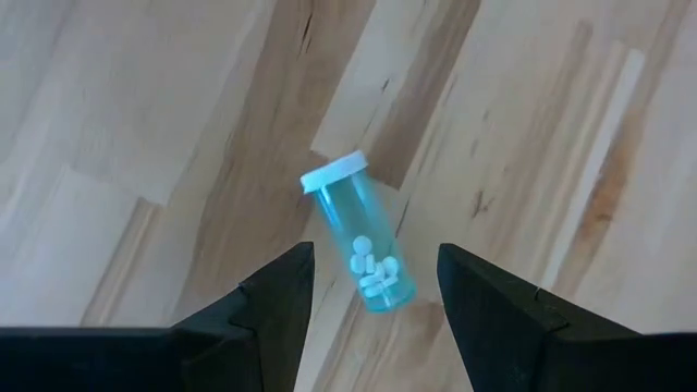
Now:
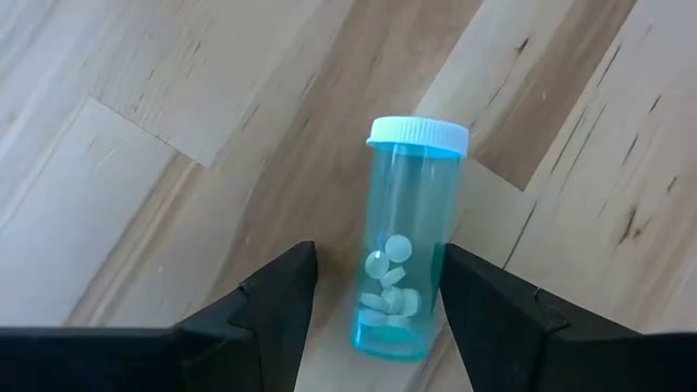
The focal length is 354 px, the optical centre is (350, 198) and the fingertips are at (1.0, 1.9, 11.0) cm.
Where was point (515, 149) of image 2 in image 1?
[389, 161]
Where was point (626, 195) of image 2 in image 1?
[474, 183]
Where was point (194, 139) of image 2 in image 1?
[151, 187]
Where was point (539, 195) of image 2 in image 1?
[411, 192]
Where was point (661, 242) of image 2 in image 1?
[502, 212]
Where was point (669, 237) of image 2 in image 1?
[507, 209]
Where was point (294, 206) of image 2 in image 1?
[234, 224]
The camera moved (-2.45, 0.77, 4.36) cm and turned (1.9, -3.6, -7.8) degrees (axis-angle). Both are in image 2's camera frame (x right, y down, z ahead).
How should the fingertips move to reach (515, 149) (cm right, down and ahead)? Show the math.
In image 1: (389, 161)
Lens distortion: small
Without the rotation = (389, 161) rotated by (-1.9, 3.6, 7.8) degrees = (415, 180)
Shift in x = 415 − 515 = -100 px
Pixels from centre = 415 − 350 = 65 px
Depth = (focal length × move right − pixels from centre × move ahead) / shift = (354 × (-2.45) − 65 × 4.36) / (-100) = (-867.3 − 283.4) / (-100) = -1150.7 / (-100) = 11.5 cm
Right of the camera = (x − centre x) × depth / focal length = (515 − 350) × 11.5 / 354 = 5.4 cm
Down from the camera = (y − centre y) × depth / focal length = (149 − 198) × 11.5 / 354 = -1.6 cm
From the fingertips = (right, down, depth) − fingertips = (5.4, -1.6, 11.5) − (1.0, 1.9, 11.0) = (4.4, -3.5, 0.5) cm
Would closing now pinch that exact spot? no
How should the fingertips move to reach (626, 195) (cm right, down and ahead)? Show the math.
In image 1: (474, 183)
Lens distortion: small
Without the rotation = (474, 183) rotated by (-1.9, 3.6, 7.8) degrees = (500, 213)
Shift in x = 500 − 626 = -126 px
Pixels from centre = 500 − 350 = 150 px
Depth = (focal length × move right − pixels from centre × move ahead) / shift = (354 × (-2.45) − 150 × 4.36) / (-126) = (-867.3 − 654) / (-126) = -1521.3 / (-126) = 12.1 cm
Right of the camera ≈ 9.6 cm
Down from the camera ≈ -0.1 cm
From the fingertips = (right, down, depth) − fingertips = (9.6, -0.1, 12.1) − (1.0, 1.9, 11.0) = (8.6, -2.0, 1.1) cm
Would closing now pinch that exact spot? no
